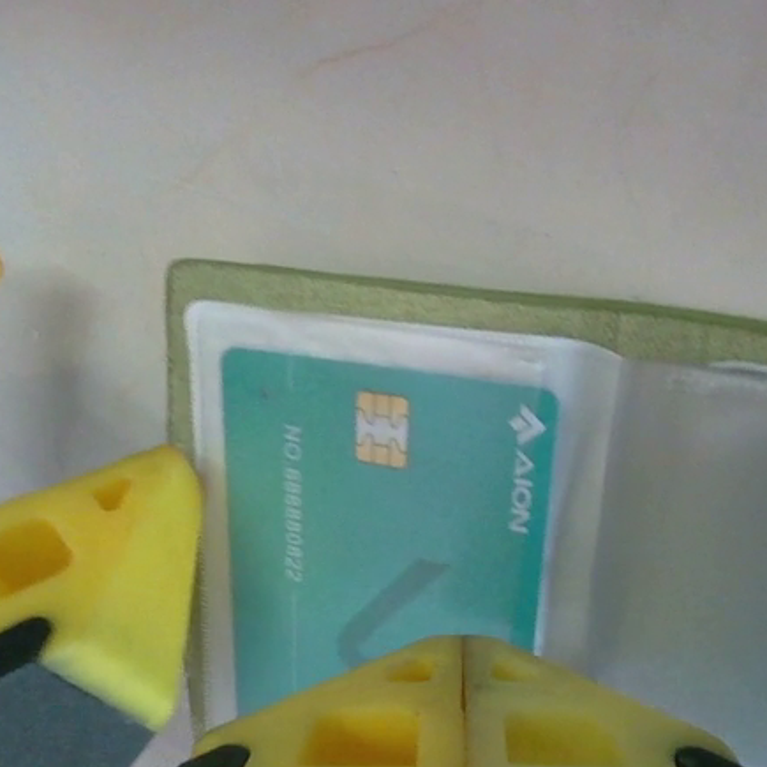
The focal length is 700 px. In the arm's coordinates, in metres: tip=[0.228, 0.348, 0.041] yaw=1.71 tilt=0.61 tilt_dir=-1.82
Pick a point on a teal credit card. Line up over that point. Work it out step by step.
Teal credit card: at (422, 529)
Spot straight below the gripper: (537, 604)
Gap right in the picture ≈ -0.015 m
Gap up in the picture ≈ 0.013 m
Picture right, in the arm's axes = (cos(yaw), sin(yaw)) = (cos(1.71), sin(1.71)) = (-0.139, 0.990)
Picture up, in the arm's axes = (-sin(yaw), cos(yaw)) = (-0.990, -0.139)
Move = gap right × picture right + gap up × picture up = -0.015 × (-0.139, 0.990) + 0.013 × (-0.990, -0.139) = (-0.011, -0.017) m
Target = tip + move = (0.228, 0.348) + (-0.011, -0.017) = (0.217, 0.331) m
Length of the move = √((-0.011)² + (-0.017)²) = 0.02025 m
Lined up before the move (within 0.02 m)? 0.02025 ≥ 0.02, so no
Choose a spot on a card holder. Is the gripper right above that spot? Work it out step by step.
Card holder: at (422, 300)
Spot straight below the gripper: (537, 604)
Gap right in the picture ≈ -0.022 m
Gap up in the picture ≈ 0.047 m
Picture right, in the arm's axes = (cos(yaw), sin(yaw)) = (cos(1.71), sin(1.71)) = (-0.139, 0.990)
Picture up, in the arm's axes = (-sin(yaw), cos(yaw)) = (-0.990, -0.139)
Move = gap right × picture right + gap up × picture up = -0.022 × (-0.139, 0.990) + 0.047 × (-0.990, -0.139) = (-0.043, -0.028) m
Target = tip + move = (0.228, 0.348) + (-0.043, -0.028) = (0.185, 0.320) m
Length of the move = √((-0.043)² + (-0.028)²) = 0.051 m
Lined up (within 0.02 m)? 0.051 ≥ 0.02, so no
